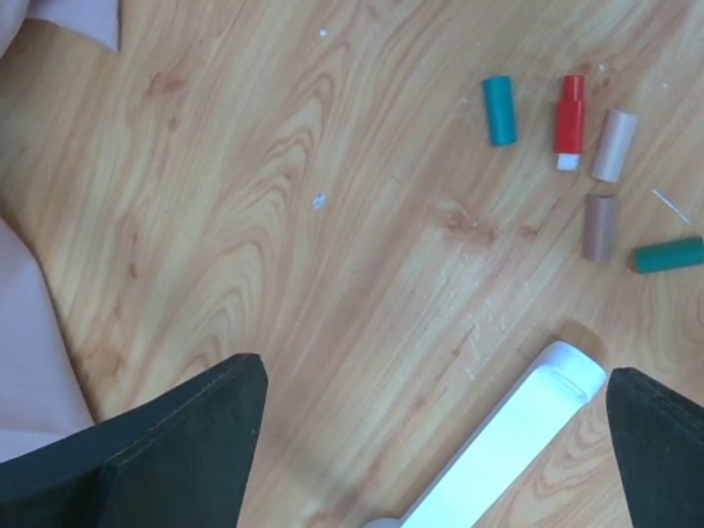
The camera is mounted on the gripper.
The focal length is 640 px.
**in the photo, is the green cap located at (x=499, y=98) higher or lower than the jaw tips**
Higher

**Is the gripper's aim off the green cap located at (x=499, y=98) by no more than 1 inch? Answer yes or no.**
No

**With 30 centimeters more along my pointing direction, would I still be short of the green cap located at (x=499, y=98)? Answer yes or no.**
No

